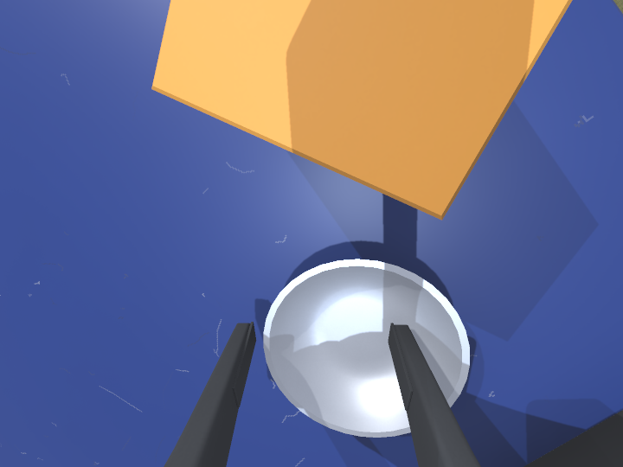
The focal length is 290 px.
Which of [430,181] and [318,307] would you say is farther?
[318,307]

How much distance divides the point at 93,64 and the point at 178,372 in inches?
7.10

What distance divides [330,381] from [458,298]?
7.8 centimetres

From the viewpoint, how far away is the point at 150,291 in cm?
17.1

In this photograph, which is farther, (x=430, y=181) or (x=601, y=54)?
(x=601, y=54)

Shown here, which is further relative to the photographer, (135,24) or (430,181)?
(135,24)

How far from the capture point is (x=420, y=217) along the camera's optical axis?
0.131m

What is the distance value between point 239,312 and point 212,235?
0.047 m

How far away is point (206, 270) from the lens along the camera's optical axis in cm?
16.0

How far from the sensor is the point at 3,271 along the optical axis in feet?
0.626

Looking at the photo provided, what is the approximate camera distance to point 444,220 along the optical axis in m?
0.130

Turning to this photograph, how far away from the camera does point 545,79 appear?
0.110 m

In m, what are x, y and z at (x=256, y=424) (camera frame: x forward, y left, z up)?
(0.181, 0.035, -0.121)

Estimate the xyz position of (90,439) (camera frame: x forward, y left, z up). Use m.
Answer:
(0.216, 0.168, -0.156)

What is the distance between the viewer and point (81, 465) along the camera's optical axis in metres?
0.226

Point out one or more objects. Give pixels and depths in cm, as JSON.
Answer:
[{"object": "box", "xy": [361, 80], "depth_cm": 5.2}, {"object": "bowl", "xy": [350, 343], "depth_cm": 15.0}]

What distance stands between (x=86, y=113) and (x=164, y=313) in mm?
118

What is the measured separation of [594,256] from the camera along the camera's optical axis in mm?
122
